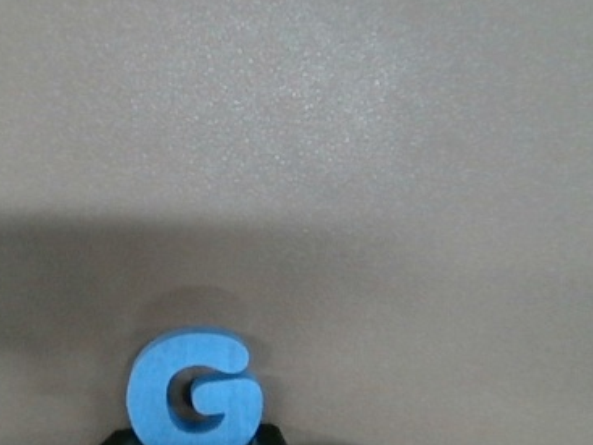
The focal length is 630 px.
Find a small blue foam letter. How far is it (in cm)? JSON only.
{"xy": [225, 395], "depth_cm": 14.4}
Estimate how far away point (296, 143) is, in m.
0.147
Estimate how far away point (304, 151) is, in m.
0.147
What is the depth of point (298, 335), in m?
0.151
